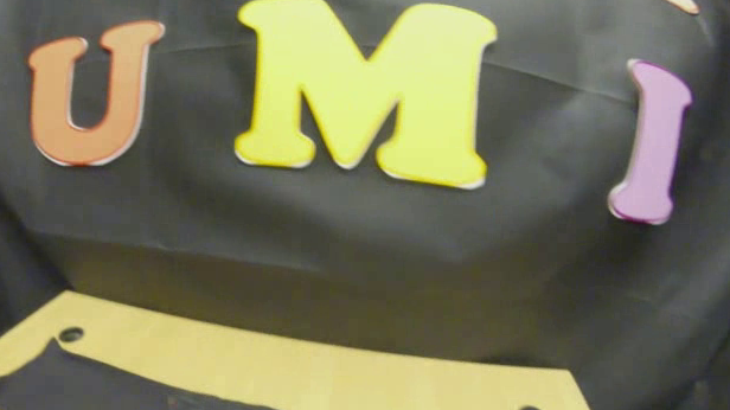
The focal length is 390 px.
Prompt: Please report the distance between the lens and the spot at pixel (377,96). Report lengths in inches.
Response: 21.5 in

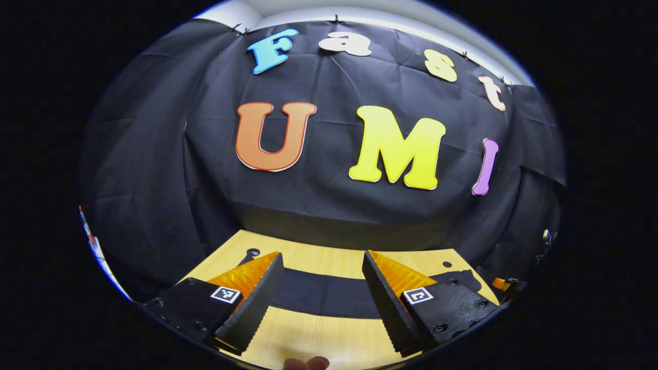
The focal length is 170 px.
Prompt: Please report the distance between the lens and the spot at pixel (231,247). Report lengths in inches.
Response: 21.0 in

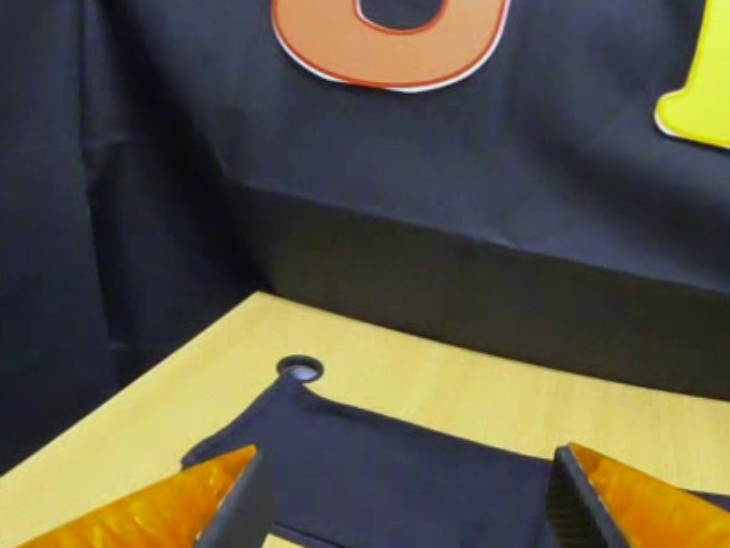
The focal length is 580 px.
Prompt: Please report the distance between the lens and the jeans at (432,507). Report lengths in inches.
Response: 17.4 in

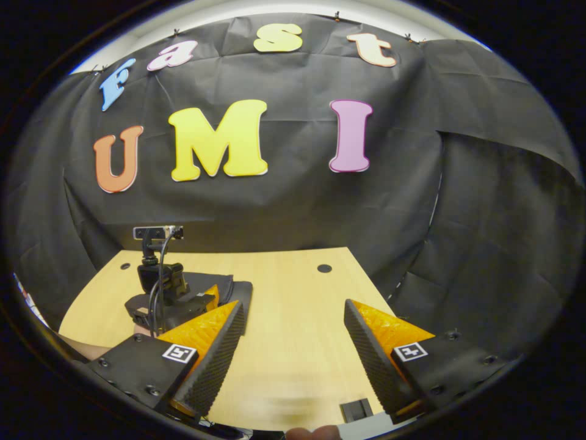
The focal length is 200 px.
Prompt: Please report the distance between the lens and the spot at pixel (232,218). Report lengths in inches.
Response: 26.9 in

